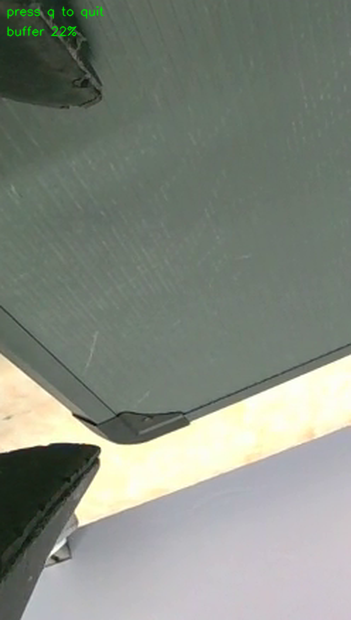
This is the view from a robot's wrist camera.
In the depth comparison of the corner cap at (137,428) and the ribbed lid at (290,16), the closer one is the ribbed lid.
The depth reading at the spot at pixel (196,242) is 20.2cm.
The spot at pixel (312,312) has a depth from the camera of 26.0cm.
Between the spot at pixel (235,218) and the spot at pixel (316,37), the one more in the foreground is the spot at pixel (316,37).
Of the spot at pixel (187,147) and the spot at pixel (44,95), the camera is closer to the spot at pixel (44,95).
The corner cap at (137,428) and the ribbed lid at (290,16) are 19.9cm apart.
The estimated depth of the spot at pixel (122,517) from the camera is 78.6cm.
